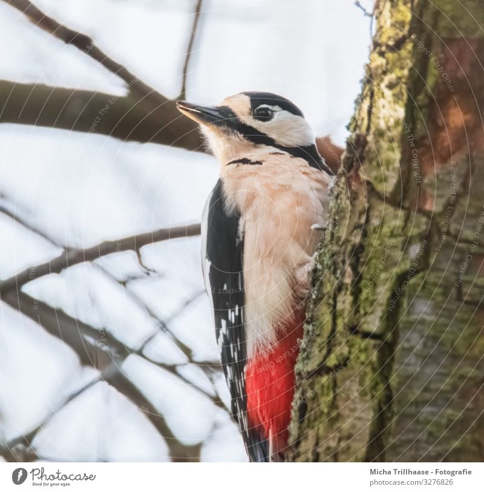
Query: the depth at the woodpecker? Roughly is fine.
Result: 33 cm
